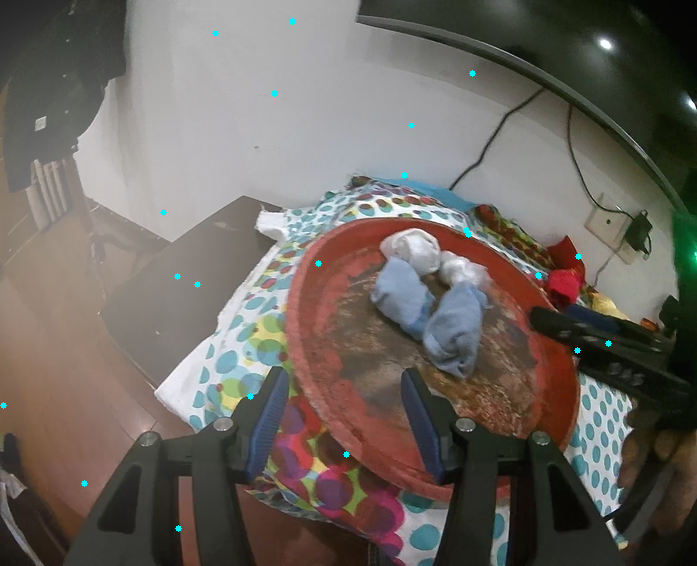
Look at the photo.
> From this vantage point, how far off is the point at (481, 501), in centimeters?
4.2
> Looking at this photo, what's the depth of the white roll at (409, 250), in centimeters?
25.8
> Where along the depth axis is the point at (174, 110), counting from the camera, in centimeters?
55.4
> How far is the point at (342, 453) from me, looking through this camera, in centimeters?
17.0
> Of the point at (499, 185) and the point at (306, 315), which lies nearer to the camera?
point at (306, 315)
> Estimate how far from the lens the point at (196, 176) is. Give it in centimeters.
69.8
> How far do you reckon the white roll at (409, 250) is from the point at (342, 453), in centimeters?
19.4
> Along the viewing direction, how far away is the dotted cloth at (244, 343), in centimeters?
21.9
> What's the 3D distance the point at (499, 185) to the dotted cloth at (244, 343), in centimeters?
48.9
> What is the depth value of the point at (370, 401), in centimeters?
20.2
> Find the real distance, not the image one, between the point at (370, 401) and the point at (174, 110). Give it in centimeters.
93.3
